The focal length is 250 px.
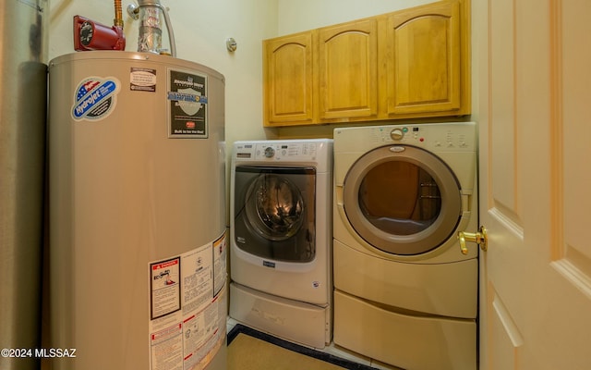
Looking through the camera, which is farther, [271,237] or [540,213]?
[271,237]

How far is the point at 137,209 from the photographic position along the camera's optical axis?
568 mm

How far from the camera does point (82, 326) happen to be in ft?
1.87

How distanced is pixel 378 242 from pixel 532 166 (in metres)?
0.98

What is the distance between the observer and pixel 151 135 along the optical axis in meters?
0.57

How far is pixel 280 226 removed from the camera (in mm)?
1544

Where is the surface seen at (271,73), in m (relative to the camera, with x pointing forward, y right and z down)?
(2.10, -0.20, -0.95)

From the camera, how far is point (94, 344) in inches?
22.3

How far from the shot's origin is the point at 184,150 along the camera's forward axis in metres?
0.62

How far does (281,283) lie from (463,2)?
2031 mm

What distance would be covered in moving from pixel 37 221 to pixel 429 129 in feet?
4.87

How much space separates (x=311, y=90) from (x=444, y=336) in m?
1.78

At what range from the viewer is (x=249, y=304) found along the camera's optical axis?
161cm

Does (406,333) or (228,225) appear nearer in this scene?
(406,333)

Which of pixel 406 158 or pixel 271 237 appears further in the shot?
pixel 271 237

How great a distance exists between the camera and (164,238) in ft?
1.96

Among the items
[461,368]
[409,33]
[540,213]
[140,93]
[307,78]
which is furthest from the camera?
[307,78]

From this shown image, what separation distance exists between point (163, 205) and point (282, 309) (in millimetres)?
1168

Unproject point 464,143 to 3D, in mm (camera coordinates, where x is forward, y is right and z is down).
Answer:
(1162, 803, -195)

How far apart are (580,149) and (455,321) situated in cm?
124

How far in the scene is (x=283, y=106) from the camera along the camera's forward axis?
2066 millimetres

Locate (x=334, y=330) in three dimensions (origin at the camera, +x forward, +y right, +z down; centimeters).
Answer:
(145, 23, 86)

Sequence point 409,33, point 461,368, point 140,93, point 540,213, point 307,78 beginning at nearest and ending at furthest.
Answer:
point 540,213, point 140,93, point 461,368, point 409,33, point 307,78
